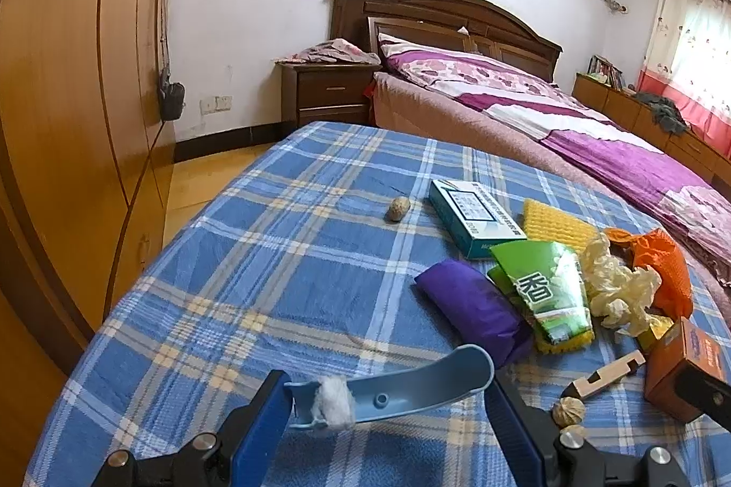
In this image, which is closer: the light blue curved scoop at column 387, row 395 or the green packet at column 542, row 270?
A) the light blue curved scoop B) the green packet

A) the light blue curved scoop

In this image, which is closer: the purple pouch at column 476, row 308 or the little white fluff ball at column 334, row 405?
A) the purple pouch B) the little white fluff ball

B) the little white fluff ball

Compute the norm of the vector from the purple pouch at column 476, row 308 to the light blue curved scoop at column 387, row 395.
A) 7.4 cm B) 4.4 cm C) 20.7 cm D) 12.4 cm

A) 7.4 cm

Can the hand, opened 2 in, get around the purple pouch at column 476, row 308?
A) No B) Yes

B) Yes

